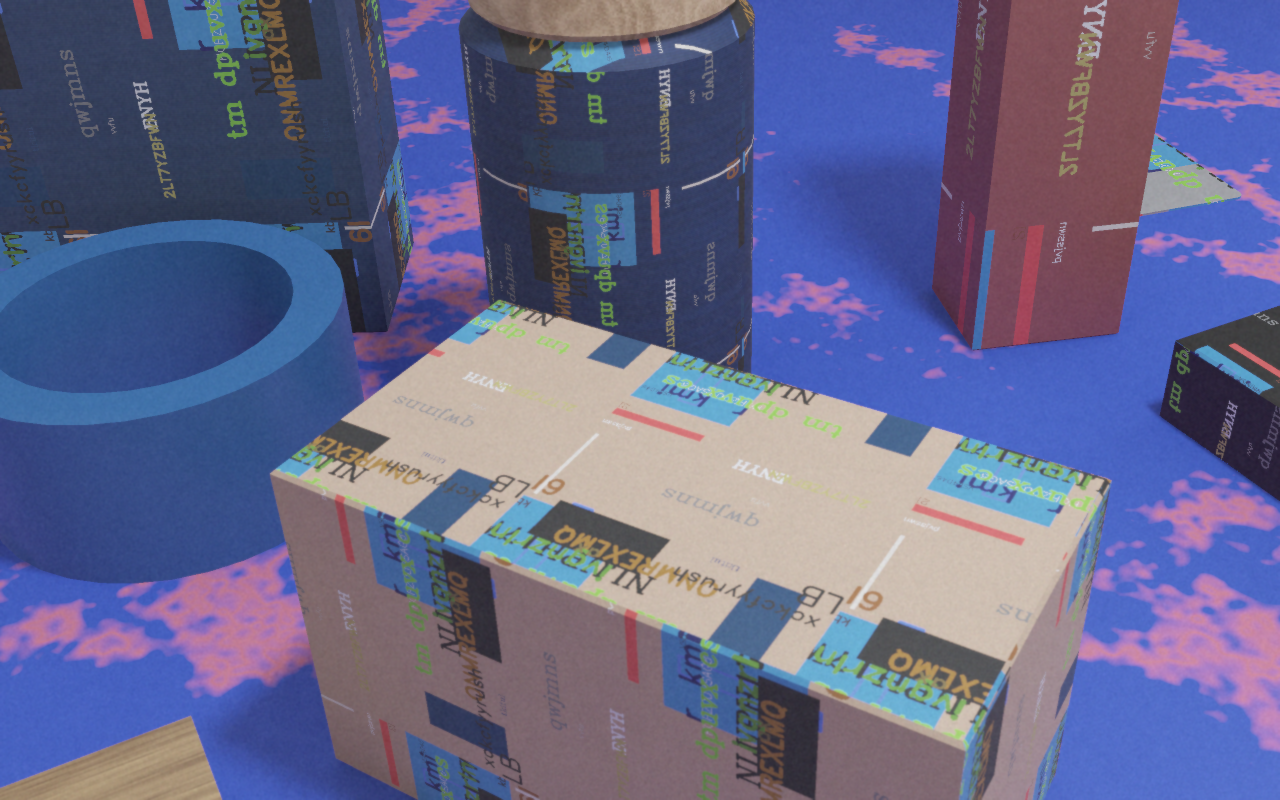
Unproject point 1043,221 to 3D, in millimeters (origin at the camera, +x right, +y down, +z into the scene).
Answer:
(114, -50, 399)

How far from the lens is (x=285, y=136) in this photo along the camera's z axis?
0.404 meters

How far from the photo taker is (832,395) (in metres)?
0.404

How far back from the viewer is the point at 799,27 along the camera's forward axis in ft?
2.145

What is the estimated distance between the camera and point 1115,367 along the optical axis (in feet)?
1.348

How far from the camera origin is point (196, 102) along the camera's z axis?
39.9cm

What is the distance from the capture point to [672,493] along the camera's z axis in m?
0.245

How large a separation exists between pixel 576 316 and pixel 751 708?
148 millimetres

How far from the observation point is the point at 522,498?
24.5 cm

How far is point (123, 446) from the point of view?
325 millimetres

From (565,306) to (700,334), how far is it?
0.115 feet

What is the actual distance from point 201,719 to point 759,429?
0.144 meters

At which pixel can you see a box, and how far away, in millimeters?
(679,583), 226 millimeters

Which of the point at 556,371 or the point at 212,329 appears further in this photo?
the point at 212,329

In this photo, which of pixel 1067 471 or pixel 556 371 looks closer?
pixel 1067 471

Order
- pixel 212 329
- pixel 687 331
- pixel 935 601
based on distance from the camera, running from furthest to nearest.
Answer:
pixel 212 329, pixel 687 331, pixel 935 601

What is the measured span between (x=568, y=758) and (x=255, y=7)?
0.770ft

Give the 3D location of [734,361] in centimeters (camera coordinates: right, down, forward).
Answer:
(2.5, -1.0, 36.9)
